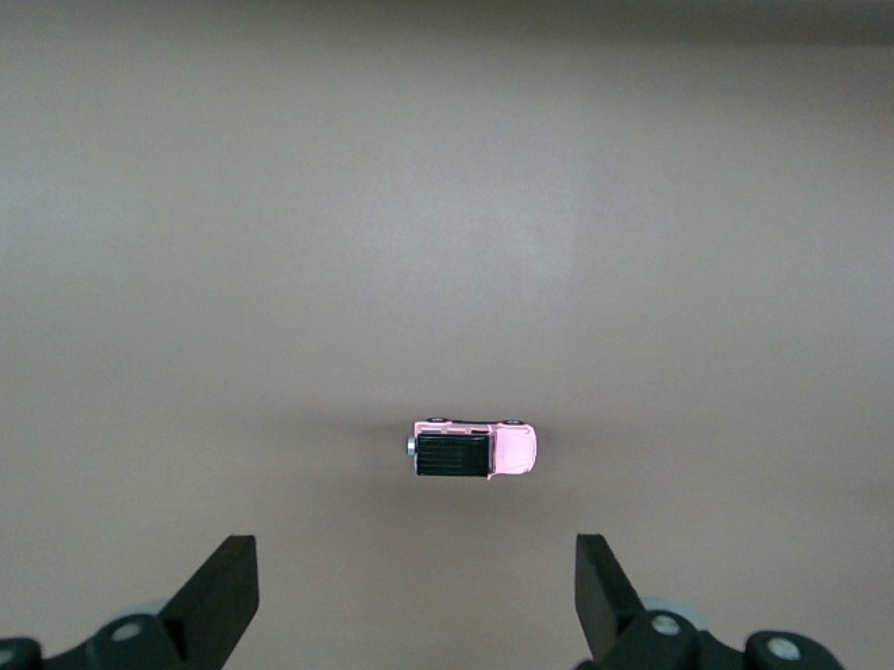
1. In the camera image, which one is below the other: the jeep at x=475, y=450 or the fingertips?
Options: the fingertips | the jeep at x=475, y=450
the fingertips
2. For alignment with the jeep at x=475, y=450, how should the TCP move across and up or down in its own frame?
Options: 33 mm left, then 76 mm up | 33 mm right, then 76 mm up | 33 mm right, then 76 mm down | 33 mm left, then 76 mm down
33 mm right, then 76 mm down
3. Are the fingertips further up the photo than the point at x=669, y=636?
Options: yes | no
yes
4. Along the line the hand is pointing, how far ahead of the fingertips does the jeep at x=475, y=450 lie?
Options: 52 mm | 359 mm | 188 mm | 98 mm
359 mm
